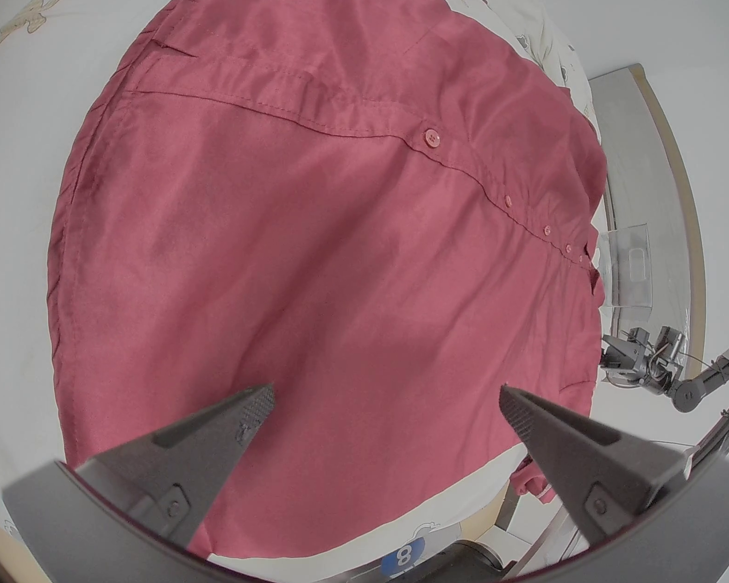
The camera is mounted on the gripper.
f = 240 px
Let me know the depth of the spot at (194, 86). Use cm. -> The z-distance from the camera to the spot at (194, 86) is 7.0 cm.
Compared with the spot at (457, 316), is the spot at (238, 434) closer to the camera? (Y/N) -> Y.
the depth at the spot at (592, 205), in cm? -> The spot at (592, 205) has a depth from the camera of 30.9 cm.
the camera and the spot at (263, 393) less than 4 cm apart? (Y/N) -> N.
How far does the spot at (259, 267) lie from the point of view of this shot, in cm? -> From the lens, the spot at (259, 267) is about 8.9 cm away.
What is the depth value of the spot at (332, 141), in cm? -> From the lens, the spot at (332, 141) is about 10.1 cm away.
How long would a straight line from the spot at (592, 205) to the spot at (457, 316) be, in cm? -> distance from the spot at (592, 205) to the spot at (457, 316) is roughly 42.4 cm
